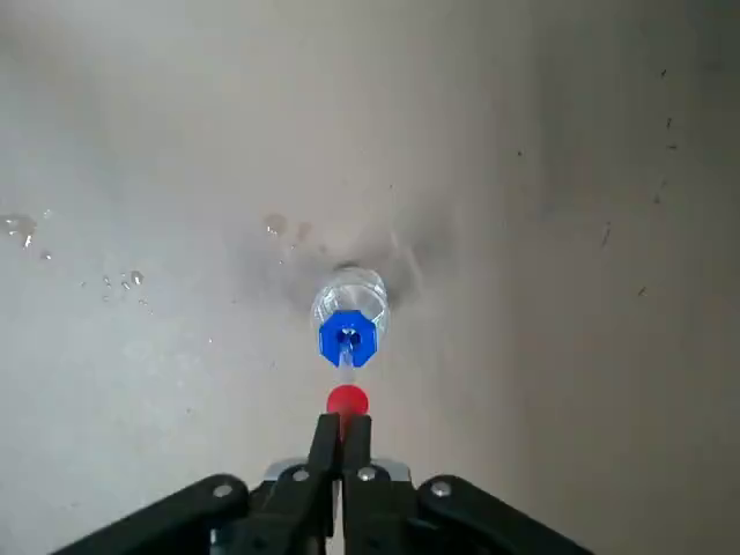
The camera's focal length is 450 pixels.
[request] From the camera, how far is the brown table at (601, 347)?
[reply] Around 381 millimeters
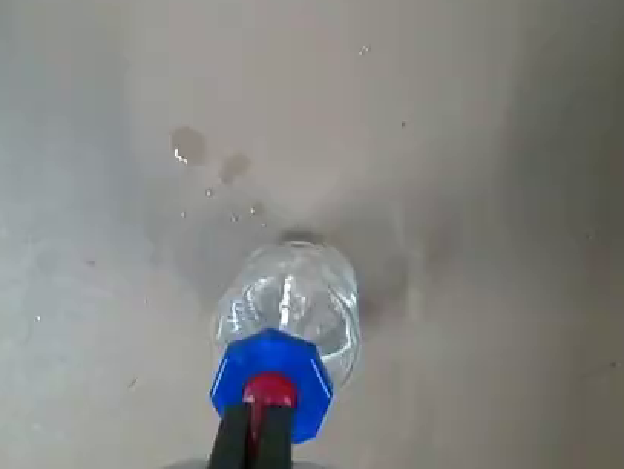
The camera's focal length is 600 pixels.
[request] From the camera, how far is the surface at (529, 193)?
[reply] Around 264 millimeters
